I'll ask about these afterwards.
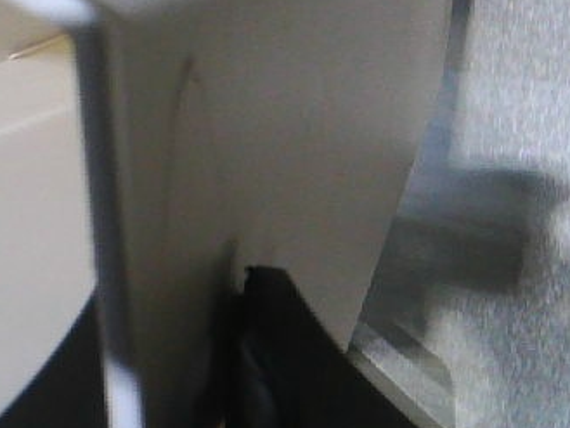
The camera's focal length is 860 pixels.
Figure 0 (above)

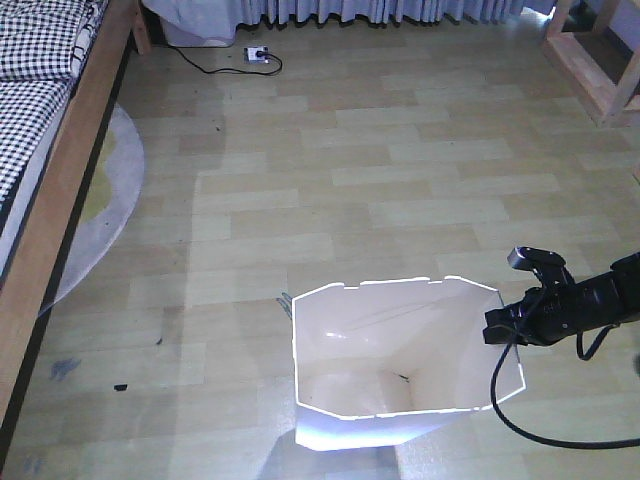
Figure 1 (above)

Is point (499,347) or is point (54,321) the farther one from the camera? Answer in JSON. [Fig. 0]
{"value": "point (499,347)"}
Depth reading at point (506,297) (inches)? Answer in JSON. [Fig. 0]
{"value_in": 27.3}
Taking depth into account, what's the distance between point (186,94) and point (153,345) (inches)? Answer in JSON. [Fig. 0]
{"value_in": 1.0}
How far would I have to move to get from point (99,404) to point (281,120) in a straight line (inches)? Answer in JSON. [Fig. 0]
{"value_in": 1.9}
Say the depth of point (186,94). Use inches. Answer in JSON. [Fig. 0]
{"value_in": 3.3}
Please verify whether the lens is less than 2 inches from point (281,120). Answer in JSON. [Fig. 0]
{"value": false}
